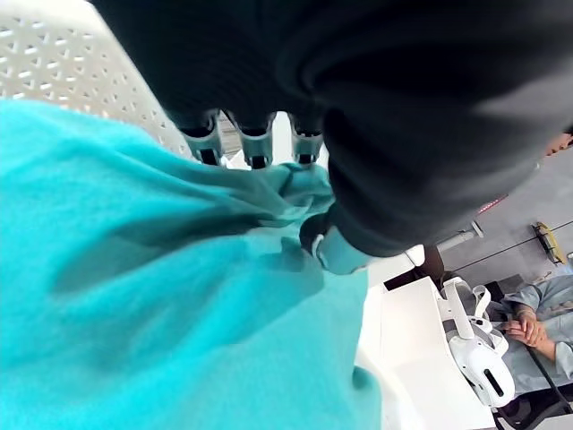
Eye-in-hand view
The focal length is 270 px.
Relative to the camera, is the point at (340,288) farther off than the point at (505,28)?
Yes
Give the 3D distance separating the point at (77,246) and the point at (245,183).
2.9 inches
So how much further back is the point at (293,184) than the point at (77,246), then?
1.2 inches
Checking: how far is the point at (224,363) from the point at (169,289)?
1.4 inches
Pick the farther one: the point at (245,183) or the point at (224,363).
The point at (245,183)
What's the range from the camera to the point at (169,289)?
4.3 inches
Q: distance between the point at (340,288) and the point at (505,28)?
4.5 inches
